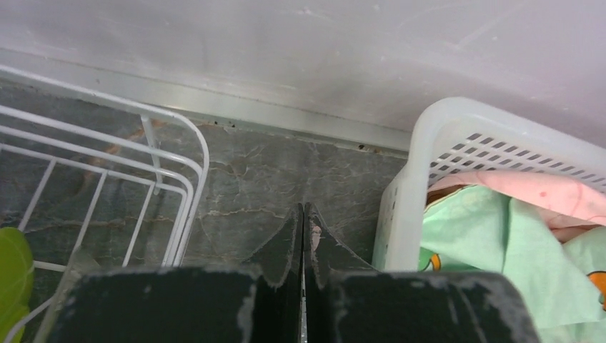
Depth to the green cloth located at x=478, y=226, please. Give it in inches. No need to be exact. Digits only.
9
